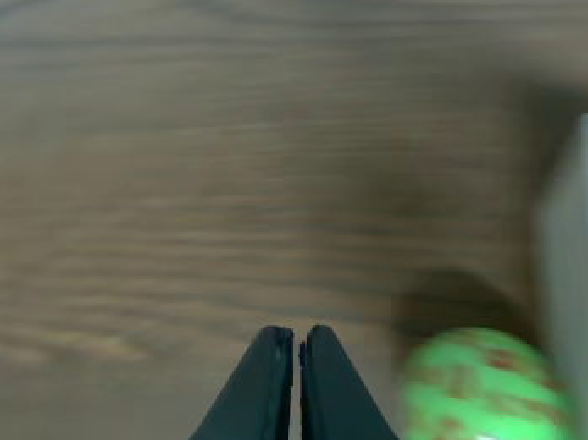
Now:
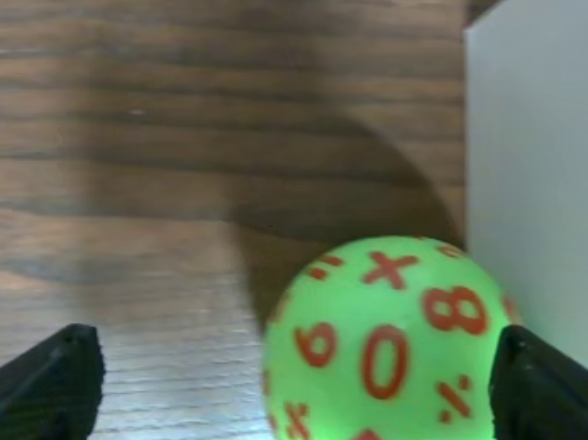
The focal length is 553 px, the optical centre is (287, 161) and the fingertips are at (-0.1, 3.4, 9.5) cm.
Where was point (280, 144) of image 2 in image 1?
[422, 281]
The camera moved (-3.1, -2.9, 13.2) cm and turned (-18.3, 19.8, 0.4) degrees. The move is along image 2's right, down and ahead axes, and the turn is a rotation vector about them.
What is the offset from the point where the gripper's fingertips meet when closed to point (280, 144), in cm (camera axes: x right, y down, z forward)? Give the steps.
Match in image 1: (422, 281)
Lens distortion: small
Corrected for the turn = (422, 281) rotated by (18.3, -19.8, -0.4) degrees = (226, 100)
Disparity in x = 226 - 280 = -54 px
Pixels from centre = 226 - 287 = -61 px
Depth = (focal length * move right - pixels from centre * move ahead) / disparity = (553 * (-3.1) - (-61) * 13.2) / (-54) = (-1714.3 - (-805.2)) / (-54) = -909.1 / (-54) = 16.8 cm
Right of the camera = (x - centre x) * depth / focal length = (280 - 287) * 16.8 / 553 = -0.2 cm
Down from the camera = (y - centre y) * depth / focal length = (144 - 161) * 16.8 / 553 = -0.5 cm
From the fingertips = (right, down, depth) - fingertips = (-0.2, -0.5, 16.8) - (-0.1, 3.4, 9.5) = (-0.1, -3.9, 7.3) cm
Would closing now pinch that exact spot? no
